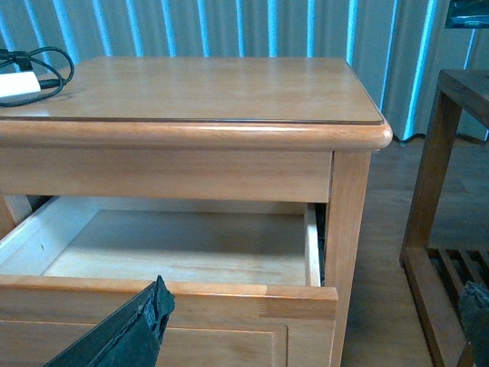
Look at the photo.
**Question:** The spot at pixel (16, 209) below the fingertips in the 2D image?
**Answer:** no

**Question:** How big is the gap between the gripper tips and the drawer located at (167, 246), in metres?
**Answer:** 0.433 m

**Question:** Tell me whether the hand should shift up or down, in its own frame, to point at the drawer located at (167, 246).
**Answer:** down

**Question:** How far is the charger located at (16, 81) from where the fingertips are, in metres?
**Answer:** 0.426 m

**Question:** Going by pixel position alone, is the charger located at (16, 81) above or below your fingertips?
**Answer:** above

